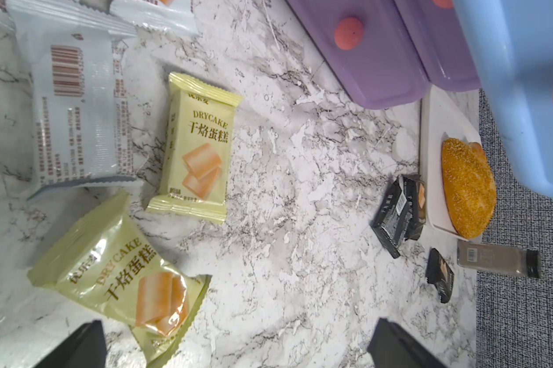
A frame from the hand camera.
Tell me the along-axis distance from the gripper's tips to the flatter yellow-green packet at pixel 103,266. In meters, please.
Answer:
0.043 m
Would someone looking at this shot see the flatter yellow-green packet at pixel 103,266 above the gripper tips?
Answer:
yes
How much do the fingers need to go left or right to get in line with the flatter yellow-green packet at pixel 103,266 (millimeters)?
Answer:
left by 62 mm
